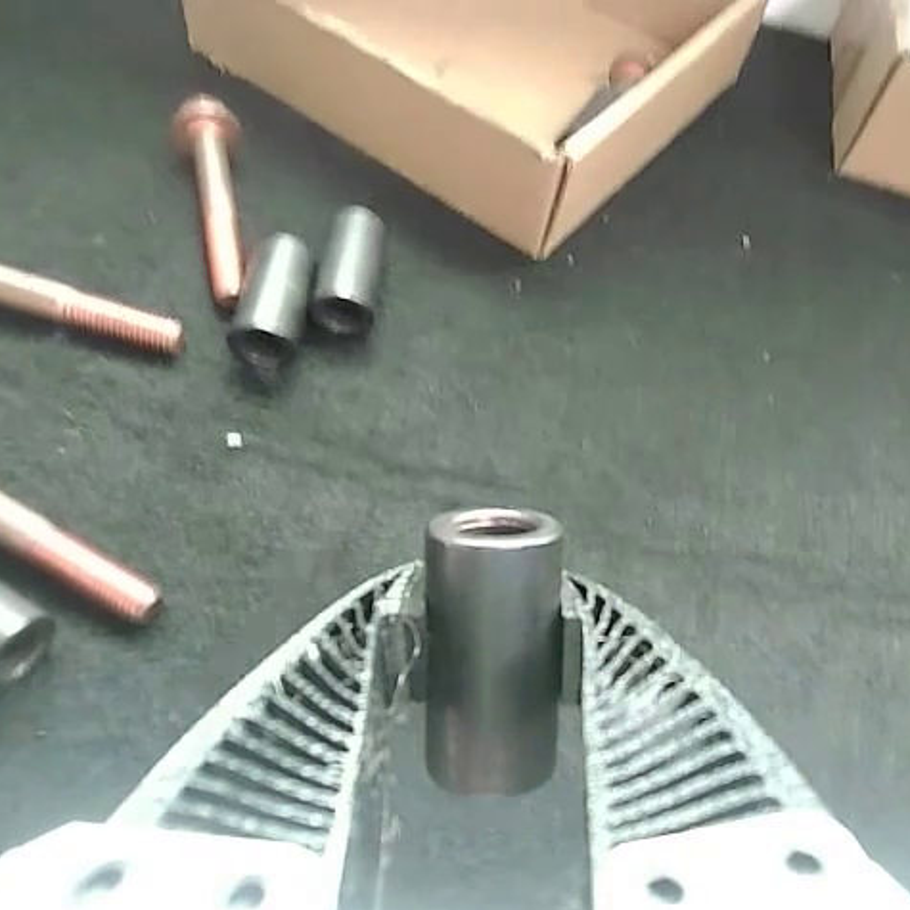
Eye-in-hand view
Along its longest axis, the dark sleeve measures 3.9 centimeters.
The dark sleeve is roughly 1.9 centimeters across.
